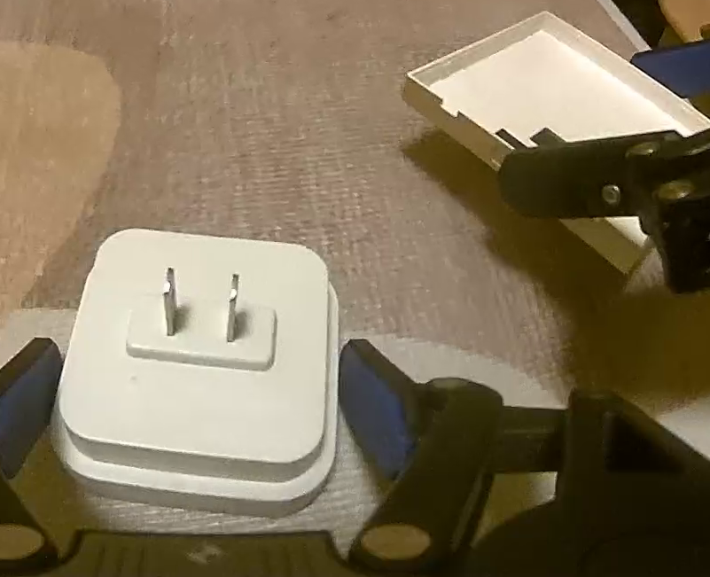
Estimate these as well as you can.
Q1. Which of the point at [19, 251] and the white square plug adapter at pixel [195, 367] is the camera farther from?
A1. point at [19, 251]

Q2. Calculate the distance from the point at [281, 89] to the white square plug adapter at pixel [195, 367]. [centimetres]
A2. 13.0

Q3. Which of these two is further from the camera: the point at [148, 486], the point at [320, 59]?
A3. point at [320, 59]

